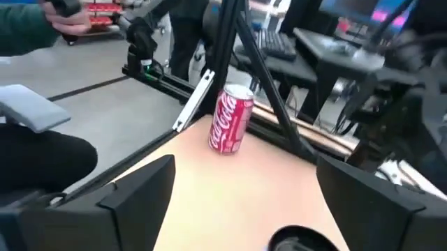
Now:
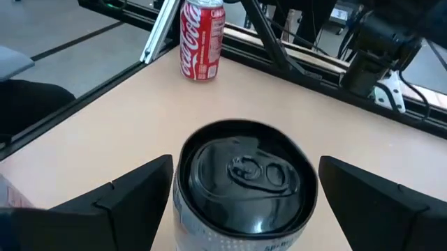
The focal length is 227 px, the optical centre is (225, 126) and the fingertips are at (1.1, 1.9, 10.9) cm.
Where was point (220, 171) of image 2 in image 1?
out of view
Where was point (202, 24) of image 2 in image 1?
[236, 111]
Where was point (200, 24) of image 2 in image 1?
[234, 110]
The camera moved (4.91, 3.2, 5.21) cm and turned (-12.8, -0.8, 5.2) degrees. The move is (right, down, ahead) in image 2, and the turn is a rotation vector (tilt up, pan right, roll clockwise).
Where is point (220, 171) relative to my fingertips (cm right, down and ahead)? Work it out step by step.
In image 1: out of view, so can't triangulate
Estimated depth ≈ 9.4 cm
Right of the camera = (x − centre x) × depth ÷ focal length = (220 − 225) × 9.4 ÷ 227 = -0.2 cm
Down from the camera = (y − centre y) × depth ÷ focal length = (171 − 126) × 9.4 ÷ 227 = 1.9 cm
Offset = (right, down, depth) − fingertips = (-0.2, 1.9, 9.4) − (1.1, 1.9, 10.9) = (-1.3, 0.0, -1.5) cm
If I closed now, would that point be between the fingertips? yes
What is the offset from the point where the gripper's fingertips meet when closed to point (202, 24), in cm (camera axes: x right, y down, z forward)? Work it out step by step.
In image 1: (236, 111)
Lens distortion: small
Corrected for the turn = (236, 111) rotated by (12.8, 0.8, -5.2) degrees = (236, 57)
Disparity in x = 236 − 202 = 34 px
Pixels from centre = 236 − 225 = 11 px
Depth = (focal length × move right − pixels from centre × move ahead) ÷ disparity = (227 × 4.91 − 11 × 5.21) ÷ 34 = (1114.57 − 57.31) ÷ 34 = 1057.26 ÷ 34 = 31.1 cm
Right of the camera ≈ -3.1 cm
Down from the camera ≈ -14.2 cm
Offset = (right, down, depth) − fingertips = (-3.1, -14.2, 31.1) − (1.1, 1.9, 10.9) = (-4.2, -16.1, 20.2) cm
If I closed now, would that point be between the fingertips? no
